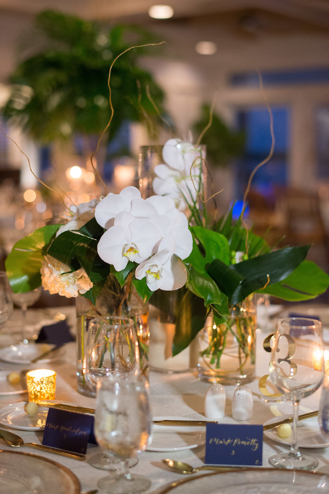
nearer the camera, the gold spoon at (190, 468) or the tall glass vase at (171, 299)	the gold spoon
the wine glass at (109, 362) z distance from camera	4.1 ft
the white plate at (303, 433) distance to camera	4.0 ft
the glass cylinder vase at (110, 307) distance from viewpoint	4.4 ft
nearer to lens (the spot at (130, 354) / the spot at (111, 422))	the spot at (111, 422)
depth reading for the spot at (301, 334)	3.7 ft
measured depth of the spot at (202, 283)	4.2 ft
